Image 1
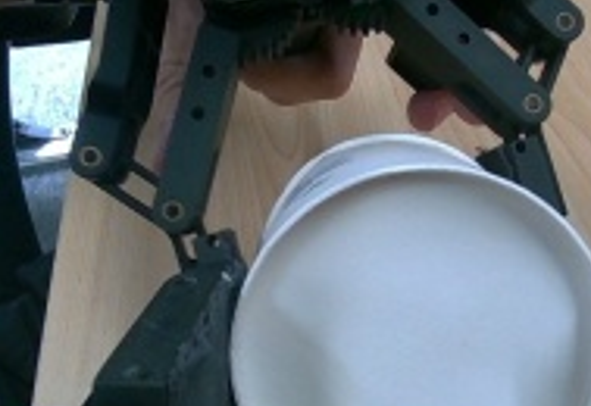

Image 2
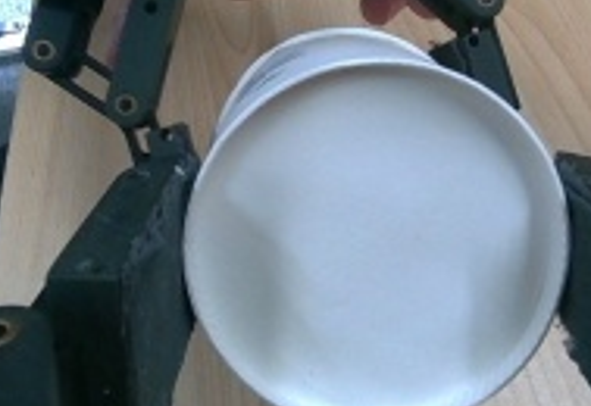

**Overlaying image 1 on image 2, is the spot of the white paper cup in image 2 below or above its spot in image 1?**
above

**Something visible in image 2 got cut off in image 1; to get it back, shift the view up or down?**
down

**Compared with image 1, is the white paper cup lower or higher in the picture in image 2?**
higher

